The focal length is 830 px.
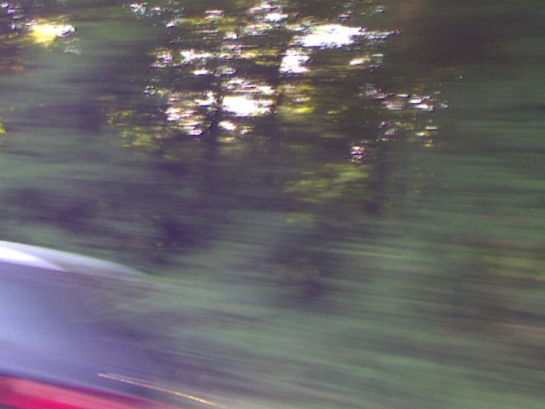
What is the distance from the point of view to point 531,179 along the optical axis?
957 centimetres

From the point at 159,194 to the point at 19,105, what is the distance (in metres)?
2.74

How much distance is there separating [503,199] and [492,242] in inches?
18.1

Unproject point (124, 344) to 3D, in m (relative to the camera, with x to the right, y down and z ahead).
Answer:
(-0.63, 0.58, 3.54)

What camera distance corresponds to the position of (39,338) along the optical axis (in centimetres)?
324

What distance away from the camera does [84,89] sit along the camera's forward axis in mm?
13493

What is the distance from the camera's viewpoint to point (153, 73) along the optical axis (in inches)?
523

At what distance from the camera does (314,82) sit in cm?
2321

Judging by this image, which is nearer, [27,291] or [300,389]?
[27,291]

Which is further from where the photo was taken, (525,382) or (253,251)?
(253,251)

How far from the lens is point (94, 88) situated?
1341cm

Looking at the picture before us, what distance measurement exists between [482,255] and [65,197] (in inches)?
215

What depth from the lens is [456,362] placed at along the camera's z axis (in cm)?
945

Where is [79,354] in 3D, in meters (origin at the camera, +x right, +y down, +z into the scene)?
(-0.76, 0.57, 3.24)

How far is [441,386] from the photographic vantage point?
9.34 metres

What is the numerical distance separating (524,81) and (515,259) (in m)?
1.80

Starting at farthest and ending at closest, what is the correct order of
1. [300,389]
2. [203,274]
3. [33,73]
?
[33,73] → [203,274] → [300,389]

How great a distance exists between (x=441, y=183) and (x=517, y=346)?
1.91 m

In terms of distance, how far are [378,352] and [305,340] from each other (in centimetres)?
97

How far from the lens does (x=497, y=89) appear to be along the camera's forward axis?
9797mm

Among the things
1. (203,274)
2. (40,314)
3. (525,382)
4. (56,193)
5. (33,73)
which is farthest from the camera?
(33,73)

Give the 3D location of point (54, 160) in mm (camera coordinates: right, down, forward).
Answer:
(-3302, -652, 12419)
